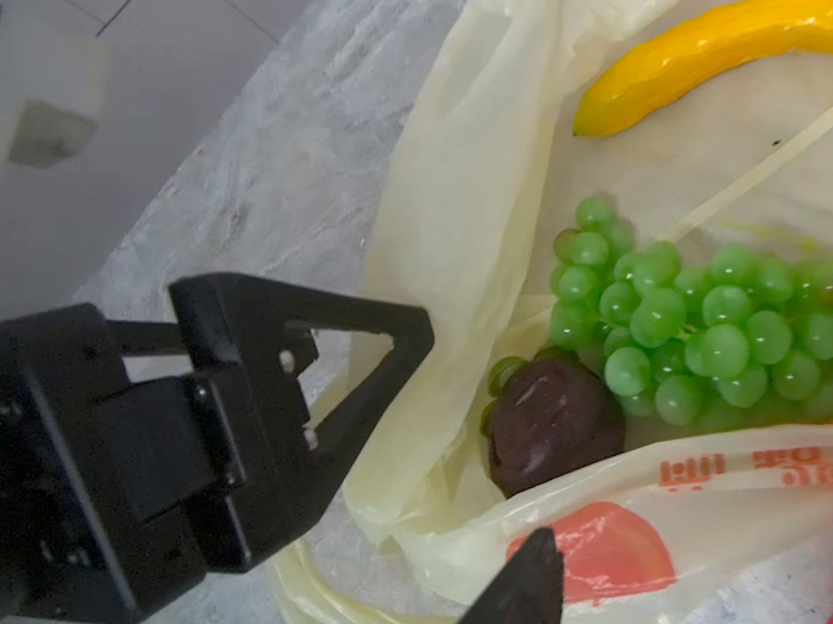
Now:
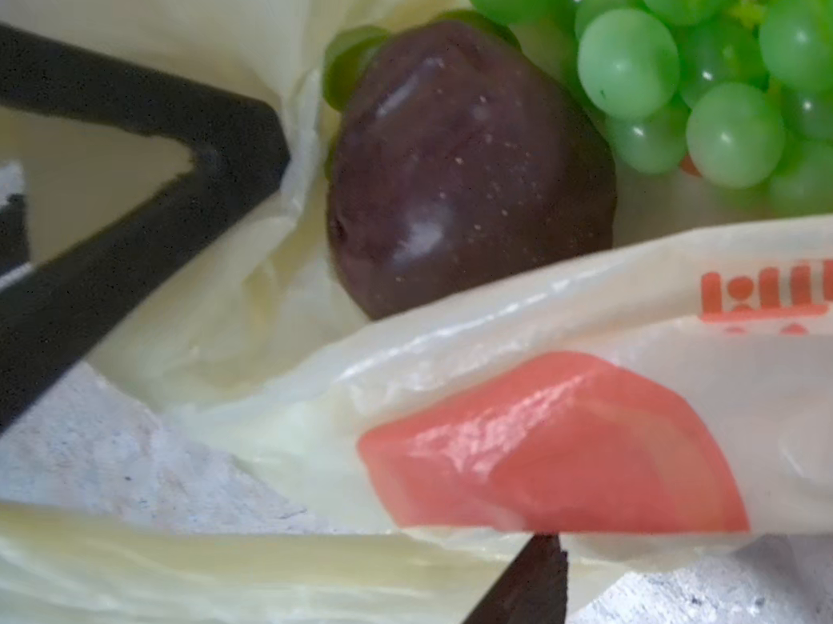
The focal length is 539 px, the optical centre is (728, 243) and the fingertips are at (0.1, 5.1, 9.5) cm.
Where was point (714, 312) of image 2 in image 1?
[666, 481]
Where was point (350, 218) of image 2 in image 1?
[503, 452]
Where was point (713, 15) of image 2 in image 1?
[668, 340]
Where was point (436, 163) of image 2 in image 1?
[544, 427]
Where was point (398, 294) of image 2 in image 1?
[524, 486]
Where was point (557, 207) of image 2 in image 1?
[595, 438]
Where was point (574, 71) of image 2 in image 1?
[603, 377]
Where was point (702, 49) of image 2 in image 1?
[663, 357]
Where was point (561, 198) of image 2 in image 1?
[596, 434]
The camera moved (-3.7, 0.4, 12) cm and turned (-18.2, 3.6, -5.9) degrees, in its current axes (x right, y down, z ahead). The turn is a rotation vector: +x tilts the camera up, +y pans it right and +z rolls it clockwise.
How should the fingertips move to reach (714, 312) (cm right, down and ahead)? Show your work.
In image 1: (666, 481)
Lens distortion: small
Corrected for the turn = (666, 481) rotated by (18.2, -3.6, 5.9) degrees = (623, 289)
Parallax in x = 623 - 714 = -91 px
Pixels from centre = 623 - 728 = -105 px
Depth = (focal length * move right - pixels from centre * move ahead) / parallax = (539 * (-3.7) - (-105) * 12) / (-91) = (-1994.3 - (-1260)) / (-91) = -734.3 / (-91) = 8.1 cm
Right of the camera = (x - centre x) * depth / focal length = (714 - 728) * 8.1 / 539 = -0.2 cm
Down from the camera = (y - centre y) * depth / focal length = (312 - 243) * 8.1 / 539 = 1.0 cm
From the fingertips = (right, down, depth) - fingertips = (-0.2, 1.0, 8.1) - (0.1, 5.1, 9.5) = (-0.3, -4.1, -1.4) cm
Between the fingers? no
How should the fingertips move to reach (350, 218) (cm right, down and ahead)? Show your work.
In image 1: (503, 452)
Lens distortion: small
Corrected for the turn = (503, 452) rotated by (18.2, -3.6, 5.9) degrees = (466, 250)
Parallax in x = 466 - 350 = 116 px
Pixels from centre = 466 - 728 = -262 px
Depth = (focal length * move right - pixels from centre * move ahead) / parallax = (539 * (-3.7) - (-262) * 12) / 116 = (-1994.3 - (-3144)) / 116 = 1149.7 / 116 = 9.9 cm
Right of the camera = (x - centre x) * depth / focal length = (350 - 728) * 9.9 / 539 = -6.9 cm
Down from the camera = (y - centre y) * depth / focal length = (218 - 243) * 9.9 / 539 = -0.5 cm
From the fingertips = (right, down, depth) - fingertips = (-6.9, -0.5, 9.9) - (0.1, 5.1, 9.5) = (-7.0, -5.6, 0.4) cm
Between the fingers? no
